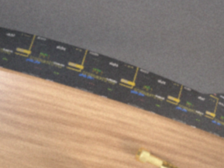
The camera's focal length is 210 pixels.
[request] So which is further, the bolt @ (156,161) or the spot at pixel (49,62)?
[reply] The spot at pixel (49,62), it's more distant.
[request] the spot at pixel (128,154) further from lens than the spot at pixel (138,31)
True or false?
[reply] false
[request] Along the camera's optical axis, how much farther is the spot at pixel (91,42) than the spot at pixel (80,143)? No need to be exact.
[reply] The gap is 704 mm.
